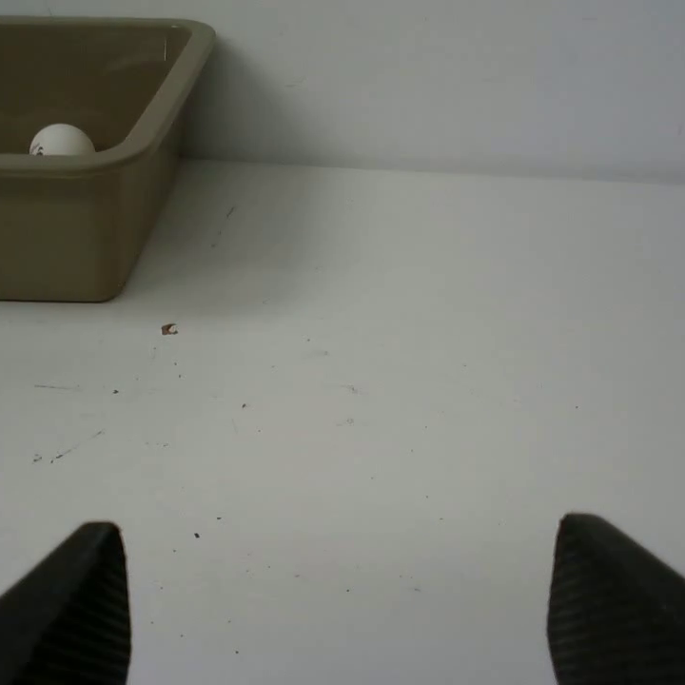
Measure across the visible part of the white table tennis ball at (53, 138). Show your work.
Actual size ≈ 3.4 cm
Edge pixels: (32, 139), (89, 138)
Size in the image = √((89 - 32)² + (139 - 138)²) = 57 px
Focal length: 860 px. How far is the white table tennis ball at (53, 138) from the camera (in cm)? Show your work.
Depth = focal length · actual size / size in the image = 860 · 3.4 / 57 = 51.3 cm
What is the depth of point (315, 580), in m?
0.300
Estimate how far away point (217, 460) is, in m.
0.350
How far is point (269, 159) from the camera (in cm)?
59.4
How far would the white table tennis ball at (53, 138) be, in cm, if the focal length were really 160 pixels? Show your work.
Depth = focal length · actual size / size in the image = 160 · 3.4 / 57 = 9.5 cm
